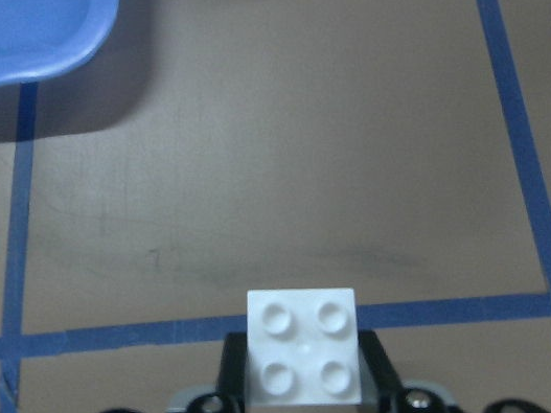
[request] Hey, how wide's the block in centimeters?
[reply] My estimate is 3.1 centimeters.
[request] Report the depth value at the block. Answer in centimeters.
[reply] That's 13.9 centimeters.
